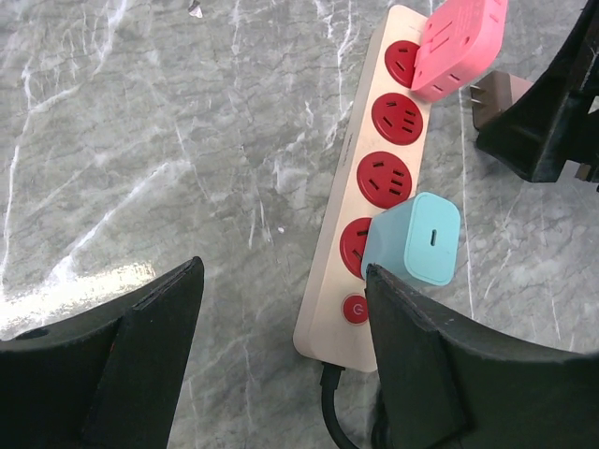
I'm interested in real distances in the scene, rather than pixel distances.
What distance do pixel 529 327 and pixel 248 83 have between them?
0.26 metres

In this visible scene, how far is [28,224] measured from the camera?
0.624 ft

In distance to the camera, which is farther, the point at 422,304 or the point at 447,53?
the point at 447,53

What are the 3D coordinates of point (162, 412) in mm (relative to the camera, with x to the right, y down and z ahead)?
(-40, 55, 107)

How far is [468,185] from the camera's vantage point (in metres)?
0.28

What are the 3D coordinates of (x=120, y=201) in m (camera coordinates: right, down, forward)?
(-0.100, -0.014, 0.206)

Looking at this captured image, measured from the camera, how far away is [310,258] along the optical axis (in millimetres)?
230

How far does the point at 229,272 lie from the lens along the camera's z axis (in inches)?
8.42

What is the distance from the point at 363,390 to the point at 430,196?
125mm

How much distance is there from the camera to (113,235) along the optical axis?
0.20 meters

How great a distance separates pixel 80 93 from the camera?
0.21 metres

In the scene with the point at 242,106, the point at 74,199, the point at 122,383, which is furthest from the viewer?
the point at 242,106

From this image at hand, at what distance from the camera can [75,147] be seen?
20.5 cm

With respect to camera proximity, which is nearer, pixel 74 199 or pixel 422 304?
pixel 422 304

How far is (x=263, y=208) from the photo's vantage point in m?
0.23

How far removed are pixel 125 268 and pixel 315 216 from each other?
0.380ft

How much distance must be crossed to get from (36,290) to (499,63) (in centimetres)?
38.0
